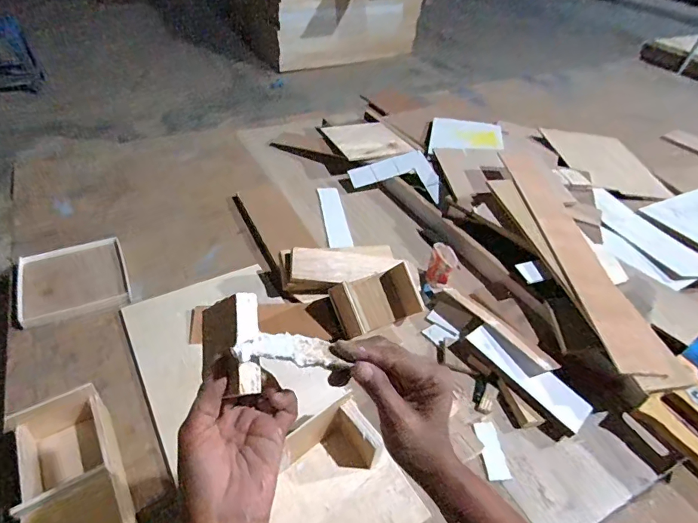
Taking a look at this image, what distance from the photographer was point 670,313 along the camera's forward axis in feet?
2.33

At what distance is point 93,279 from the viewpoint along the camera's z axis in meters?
0.70

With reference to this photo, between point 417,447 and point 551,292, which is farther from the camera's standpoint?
point 551,292

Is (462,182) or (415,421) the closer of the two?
(415,421)

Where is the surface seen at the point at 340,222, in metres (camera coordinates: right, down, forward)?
(-0.020, -0.085, 0.923)

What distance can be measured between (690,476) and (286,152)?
3.324ft

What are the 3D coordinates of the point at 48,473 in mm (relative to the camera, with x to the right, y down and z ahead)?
(-360, 254, 473)

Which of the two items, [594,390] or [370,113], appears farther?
[370,113]

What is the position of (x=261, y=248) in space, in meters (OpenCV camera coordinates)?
(-0.178, -0.028, 0.838)

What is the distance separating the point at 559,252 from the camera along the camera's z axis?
2.475 feet

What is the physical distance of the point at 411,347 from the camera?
2.307 feet

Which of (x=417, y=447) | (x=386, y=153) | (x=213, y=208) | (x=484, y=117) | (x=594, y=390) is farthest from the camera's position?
(x=484, y=117)

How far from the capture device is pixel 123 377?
595mm

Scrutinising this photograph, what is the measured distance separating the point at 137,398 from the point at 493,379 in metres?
0.52

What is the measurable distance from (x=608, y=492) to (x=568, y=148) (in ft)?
3.56

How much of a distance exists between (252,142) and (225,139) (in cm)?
9.3

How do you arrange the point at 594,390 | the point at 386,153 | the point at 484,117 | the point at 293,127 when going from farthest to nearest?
the point at 484,117 > the point at 293,127 > the point at 386,153 > the point at 594,390

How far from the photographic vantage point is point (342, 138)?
1127 millimetres

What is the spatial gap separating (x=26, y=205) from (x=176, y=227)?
0.32m

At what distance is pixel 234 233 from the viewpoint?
0.87m

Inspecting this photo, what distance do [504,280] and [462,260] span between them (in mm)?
98

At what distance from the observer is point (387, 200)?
3.289 ft

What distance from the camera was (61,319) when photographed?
640 millimetres
